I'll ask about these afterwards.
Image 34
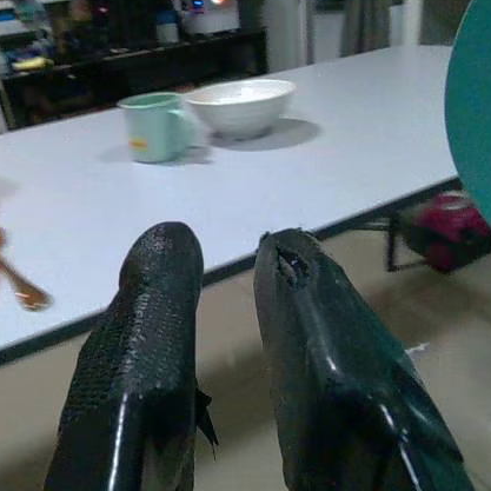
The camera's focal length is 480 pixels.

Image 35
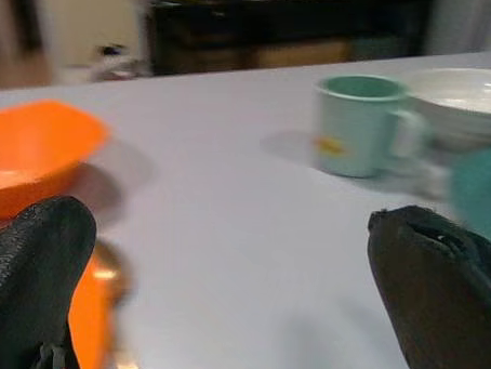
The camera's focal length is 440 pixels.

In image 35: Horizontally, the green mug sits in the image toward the right.
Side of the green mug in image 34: left.
